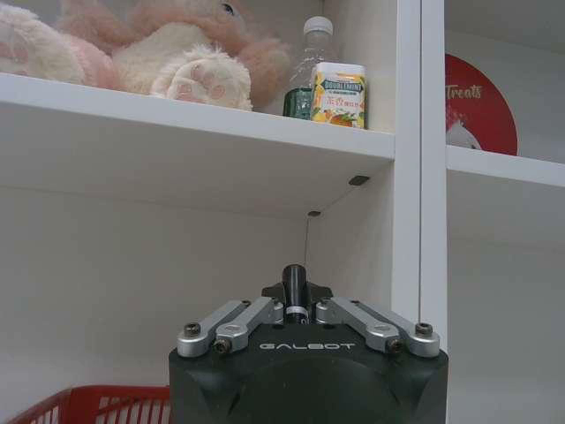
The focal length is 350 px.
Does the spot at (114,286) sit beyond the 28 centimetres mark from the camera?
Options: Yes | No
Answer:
Yes
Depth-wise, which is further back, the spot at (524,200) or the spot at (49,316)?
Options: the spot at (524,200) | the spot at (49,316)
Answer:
the spot at (49,316)
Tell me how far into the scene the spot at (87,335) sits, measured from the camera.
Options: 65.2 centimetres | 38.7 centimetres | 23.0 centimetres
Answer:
38.7 centimetres
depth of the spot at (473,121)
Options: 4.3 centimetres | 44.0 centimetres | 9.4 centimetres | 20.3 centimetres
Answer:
44.0 centimetres
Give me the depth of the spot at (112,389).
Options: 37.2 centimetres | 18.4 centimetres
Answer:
37.2 centimetres
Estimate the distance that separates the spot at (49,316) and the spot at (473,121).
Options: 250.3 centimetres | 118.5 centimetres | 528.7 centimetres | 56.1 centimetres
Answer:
56.1 centimetres
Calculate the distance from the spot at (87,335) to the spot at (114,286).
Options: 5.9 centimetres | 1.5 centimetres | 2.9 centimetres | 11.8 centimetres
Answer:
5.9 centimetres
